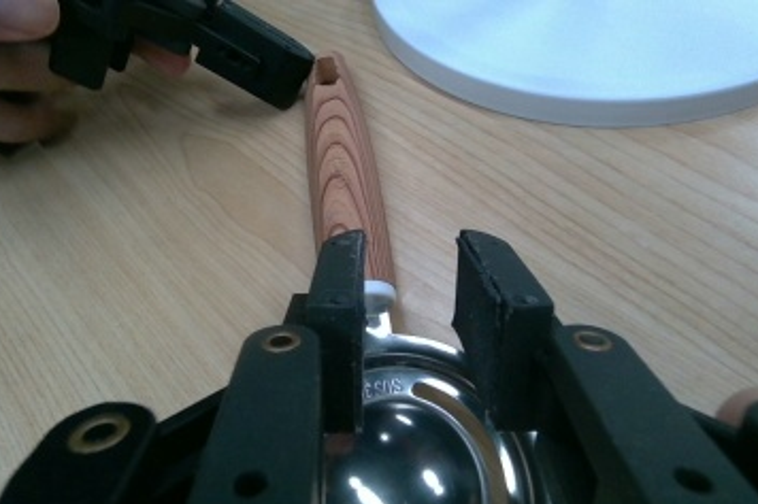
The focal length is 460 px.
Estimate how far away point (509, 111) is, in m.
0.17
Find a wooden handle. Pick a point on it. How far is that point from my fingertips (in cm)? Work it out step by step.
Where the fingertips would meet: at (420, 282), depth ≈ 11.2 cm
Wooden handle: at (345, 194), depth ≈ 14.7 cm
Forward = object depth - fingertip depth = 14.7 - 11.2 = 3.5 cm
Right of the fingertips ≈ -2.1 cm
Down from the fingertips ≈ -2.6 cm
Total distance = √(forward² + right² + down²) = √(3.5² + (-2.1)² + (-2.6)²) = 4.8 cm
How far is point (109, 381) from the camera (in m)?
0.14
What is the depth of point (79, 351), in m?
0.15
